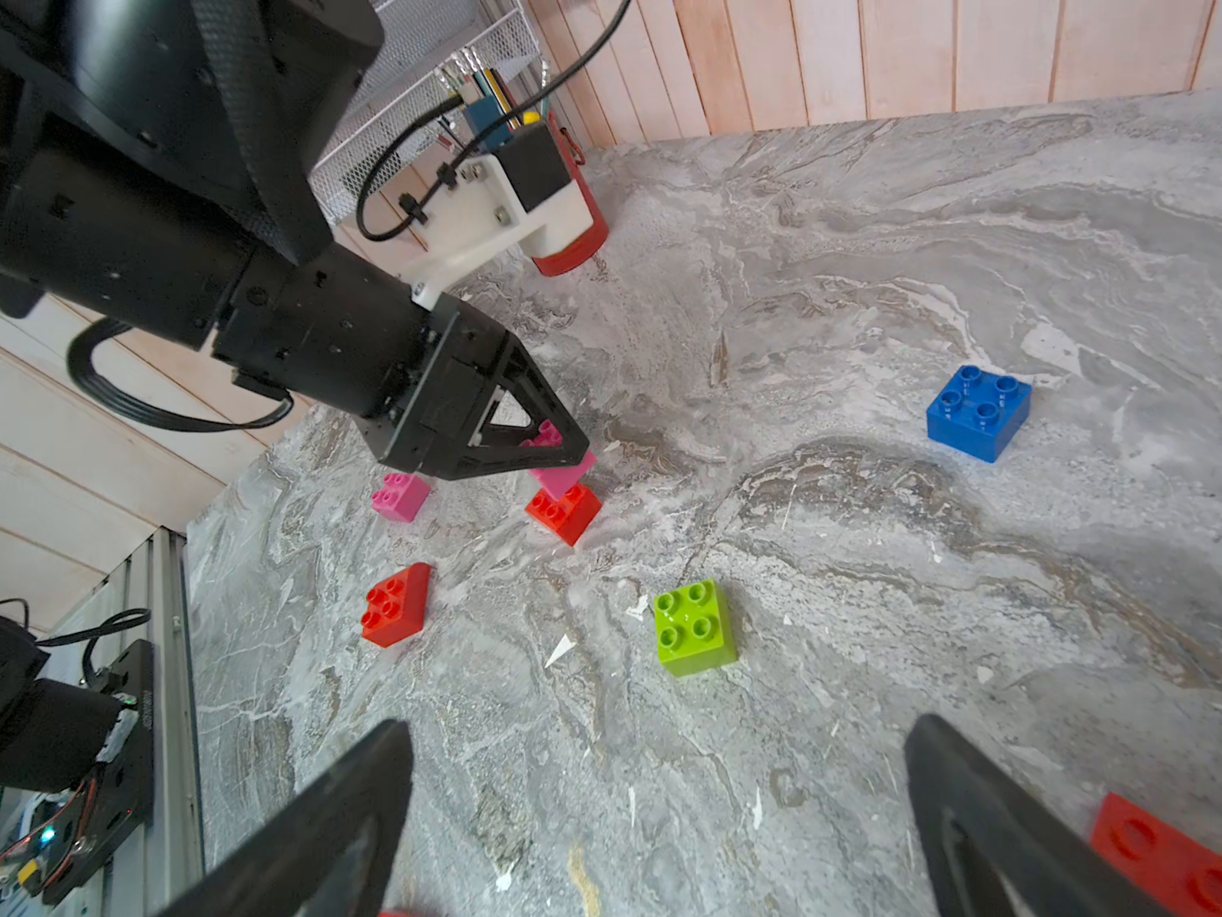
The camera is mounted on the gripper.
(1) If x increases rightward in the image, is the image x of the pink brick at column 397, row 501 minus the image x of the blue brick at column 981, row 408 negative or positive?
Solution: Negative.
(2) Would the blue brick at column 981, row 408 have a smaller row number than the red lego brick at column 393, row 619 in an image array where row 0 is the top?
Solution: Yes.
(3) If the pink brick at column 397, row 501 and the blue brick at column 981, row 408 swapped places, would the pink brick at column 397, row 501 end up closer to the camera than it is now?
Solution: Yes.
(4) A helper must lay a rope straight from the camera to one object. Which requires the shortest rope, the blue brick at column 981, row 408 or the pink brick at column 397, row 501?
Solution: The blue brick.
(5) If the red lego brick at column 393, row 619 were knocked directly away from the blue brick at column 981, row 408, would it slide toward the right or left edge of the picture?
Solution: Left.
